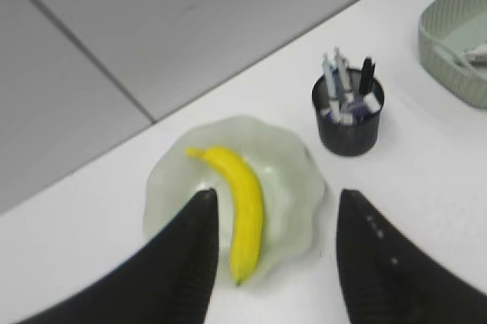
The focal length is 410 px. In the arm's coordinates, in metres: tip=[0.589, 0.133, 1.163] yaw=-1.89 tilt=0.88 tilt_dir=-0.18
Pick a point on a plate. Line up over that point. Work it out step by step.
Plate: at (288, 174)
Going straight down, the gripper lands at: (326, 308)
Gap right in the image ≈ -0.039 m
Gap up in the image ≈ 0.153 m
Image right, in the arm's axes = (cos(yaw), sin(yaw)) = (cos(-1.89), sin(-1.89)) = (-0.314, -0.949)
Image up, in the arm's axes = (-sin(yaw), cos(yaw)) = (0.949, -0.314)
Move = gap right × image right + gap up × image up = -0.039 × (-0.314, -0.949) + 0.153 × (0.949, -0.314) = (0.157, -0.011) m
New position = tip + move = (0.589, 0.133) + (0.157, -0.011) = (0.746, 0.122) m
Distance to move = √(0.157² + (-0.011)²) = 0.157 m
Lined up to begin with (within 0.02 m)? 0.157 ≥ 0.02, so no
